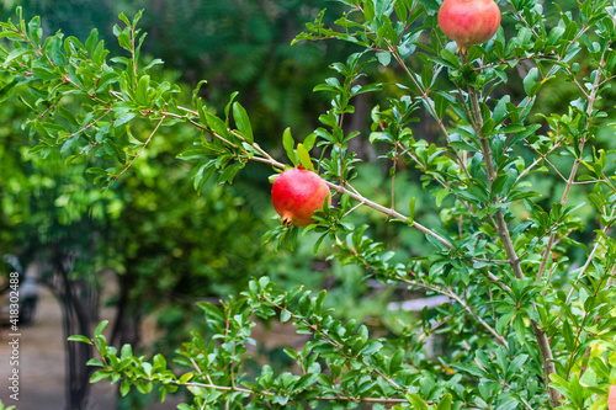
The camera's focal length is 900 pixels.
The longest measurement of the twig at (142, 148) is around 0.11 meters.
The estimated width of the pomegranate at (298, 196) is 0.08 meters.
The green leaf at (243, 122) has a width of 0.02 meters.
